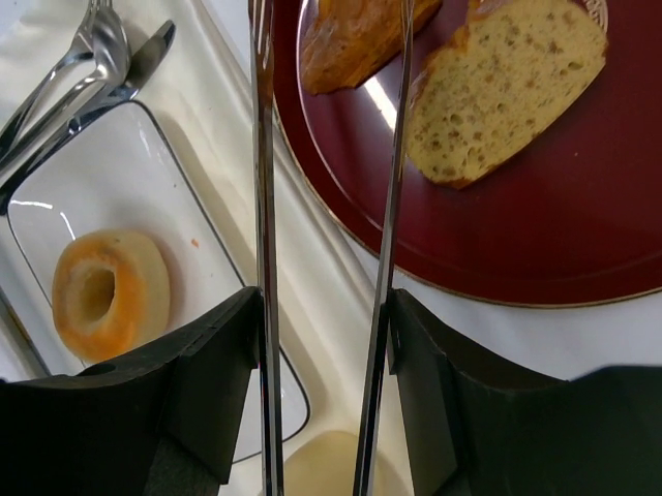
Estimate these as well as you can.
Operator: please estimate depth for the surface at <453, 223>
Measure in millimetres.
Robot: about 246 millimetres
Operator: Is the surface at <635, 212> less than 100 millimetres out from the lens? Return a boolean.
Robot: false
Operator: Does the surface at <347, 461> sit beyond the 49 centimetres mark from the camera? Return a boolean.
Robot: false
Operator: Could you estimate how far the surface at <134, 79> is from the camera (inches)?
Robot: about 11.3 inches
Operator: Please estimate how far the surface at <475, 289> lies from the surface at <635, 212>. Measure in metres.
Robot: about 0.095 metres
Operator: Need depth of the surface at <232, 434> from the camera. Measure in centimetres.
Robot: about 11.6 centimetres
